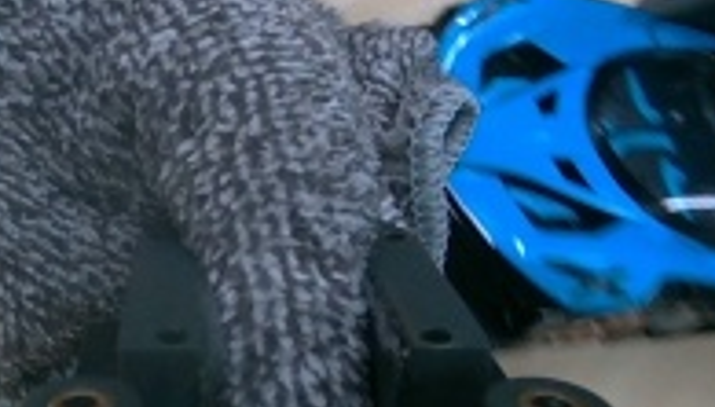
**How far off is the spot at pixel column 247, row 229 from whoever took this picture?
a) 750 millimeters b) 173 millimeters c) 83 millimeters d) 360 millimeters**
c) 83 millimeters

**How far from the camera would you say the spot at pixel column 537, row 9 is?
a) 1241 millimeters b) 626 millimeters c) 316 millimeters d) 159 millimeters**
d) 159 millimeters

**Is the spot at pixel column 174, row 313 more than 180 millimeters from where the picture was taken?
a) No b) Yes**
a) No

